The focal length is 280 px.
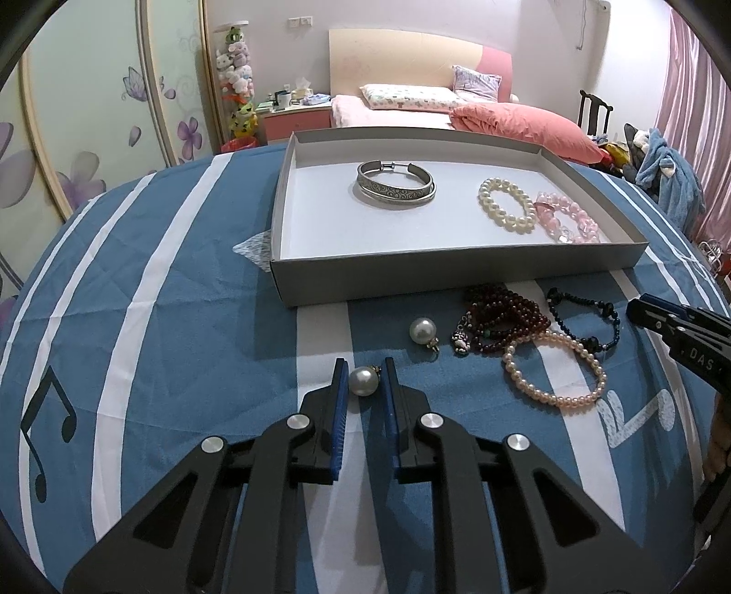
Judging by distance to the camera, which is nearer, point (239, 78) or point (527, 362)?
point (527, 362)

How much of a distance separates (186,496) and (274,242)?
121 mm

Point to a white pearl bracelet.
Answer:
[506,206]

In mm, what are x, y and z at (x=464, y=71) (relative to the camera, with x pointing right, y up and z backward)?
(745, 1682, -1510)

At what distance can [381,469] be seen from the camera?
10.1 cm

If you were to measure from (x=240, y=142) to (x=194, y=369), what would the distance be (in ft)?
6.523

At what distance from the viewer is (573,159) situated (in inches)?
38.30

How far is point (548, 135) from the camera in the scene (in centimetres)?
91.0

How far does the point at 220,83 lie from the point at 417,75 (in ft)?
4.645

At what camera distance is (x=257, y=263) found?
0.175m

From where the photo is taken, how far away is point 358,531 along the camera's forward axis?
0.273ft

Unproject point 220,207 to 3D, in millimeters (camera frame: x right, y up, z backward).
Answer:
(-130, 81, -222)

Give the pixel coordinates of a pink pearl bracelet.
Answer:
(555, 370)

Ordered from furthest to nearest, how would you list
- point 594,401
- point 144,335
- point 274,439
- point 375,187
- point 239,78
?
point 239,78
point 375,187
point 144,335
point 594,401
point 274,439

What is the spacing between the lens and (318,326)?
0.478 ft

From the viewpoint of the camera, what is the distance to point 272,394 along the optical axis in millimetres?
121

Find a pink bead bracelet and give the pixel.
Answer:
(567, 222)

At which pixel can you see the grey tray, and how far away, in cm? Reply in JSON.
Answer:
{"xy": [457, 279], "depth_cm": 15.3}

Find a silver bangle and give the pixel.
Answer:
[395,185]

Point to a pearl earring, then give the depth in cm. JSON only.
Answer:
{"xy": [363, 380], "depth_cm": 11.8}

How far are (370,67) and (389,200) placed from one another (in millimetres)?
2032

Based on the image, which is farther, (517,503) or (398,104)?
(398,104)

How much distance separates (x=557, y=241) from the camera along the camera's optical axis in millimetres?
196
